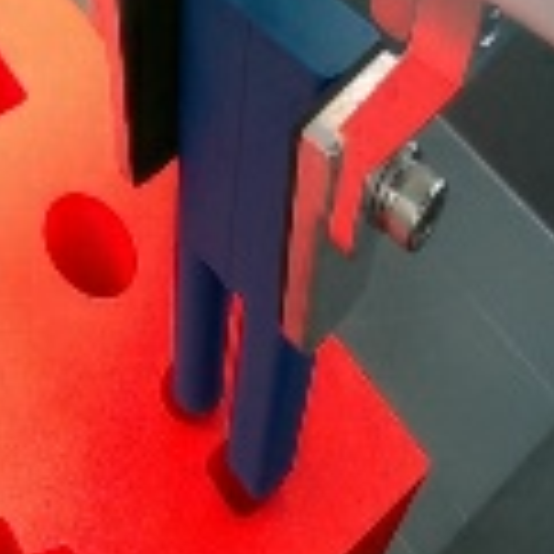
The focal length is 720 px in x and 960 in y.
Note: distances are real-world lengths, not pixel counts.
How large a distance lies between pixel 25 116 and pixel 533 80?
22.0 centimetres

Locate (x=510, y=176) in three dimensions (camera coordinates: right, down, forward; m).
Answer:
(0.108, -0.035, 0.351)

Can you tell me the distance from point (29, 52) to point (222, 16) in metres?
0.165

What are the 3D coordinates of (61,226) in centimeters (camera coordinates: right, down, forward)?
(-7.5, -1.3, 24.3)

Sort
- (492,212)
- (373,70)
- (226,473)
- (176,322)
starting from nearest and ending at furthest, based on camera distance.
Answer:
(373,70) < (176,322) < (226,473) < (492,212)

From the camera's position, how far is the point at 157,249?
0.234 meters

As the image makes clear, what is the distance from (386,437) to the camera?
213 mm

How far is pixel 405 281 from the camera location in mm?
313

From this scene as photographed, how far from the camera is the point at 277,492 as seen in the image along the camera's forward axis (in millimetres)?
195

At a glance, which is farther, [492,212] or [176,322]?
[492,212]

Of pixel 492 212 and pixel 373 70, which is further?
pixel 492 212

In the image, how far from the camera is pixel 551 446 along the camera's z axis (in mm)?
273

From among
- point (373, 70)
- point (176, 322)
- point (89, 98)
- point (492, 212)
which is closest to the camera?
point (373, 70)

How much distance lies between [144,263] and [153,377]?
0.110 feet

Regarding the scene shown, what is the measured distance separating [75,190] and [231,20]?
0.125 metres

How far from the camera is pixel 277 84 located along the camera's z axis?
0.128 meters

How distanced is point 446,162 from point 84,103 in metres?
0.177

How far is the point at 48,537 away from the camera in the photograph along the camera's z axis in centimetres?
17.9

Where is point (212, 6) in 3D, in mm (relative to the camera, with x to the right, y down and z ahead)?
(-12, -37, 134)

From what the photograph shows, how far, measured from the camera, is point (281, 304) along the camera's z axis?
151 mm

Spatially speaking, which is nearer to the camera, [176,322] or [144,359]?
[176,322]

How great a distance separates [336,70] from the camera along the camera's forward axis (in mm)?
121
